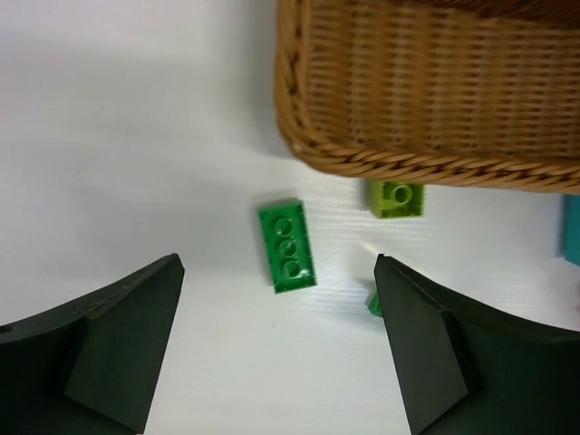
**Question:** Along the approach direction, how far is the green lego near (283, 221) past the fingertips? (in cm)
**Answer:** About 8 centimeters.

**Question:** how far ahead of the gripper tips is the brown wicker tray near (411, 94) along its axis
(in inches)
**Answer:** Approx. 5 inches.

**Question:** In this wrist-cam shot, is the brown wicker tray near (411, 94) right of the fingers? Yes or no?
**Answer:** yes

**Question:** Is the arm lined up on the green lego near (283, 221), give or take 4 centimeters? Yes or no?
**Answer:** no

